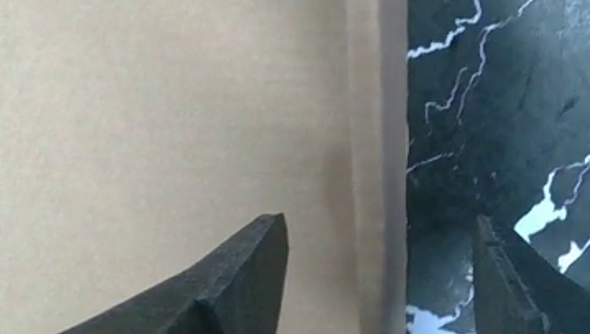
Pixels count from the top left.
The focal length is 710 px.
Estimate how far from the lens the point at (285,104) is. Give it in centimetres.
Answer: Estimated at 17.4 cm.
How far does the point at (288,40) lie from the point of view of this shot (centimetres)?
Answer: Around 16.9 cm.
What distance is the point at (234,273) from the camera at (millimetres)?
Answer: Depth: 108 mm.
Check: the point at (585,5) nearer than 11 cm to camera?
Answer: No.
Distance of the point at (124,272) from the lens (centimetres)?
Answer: Roughly 19.8 cm from the viewpoint.
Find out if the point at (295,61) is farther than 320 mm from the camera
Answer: No.
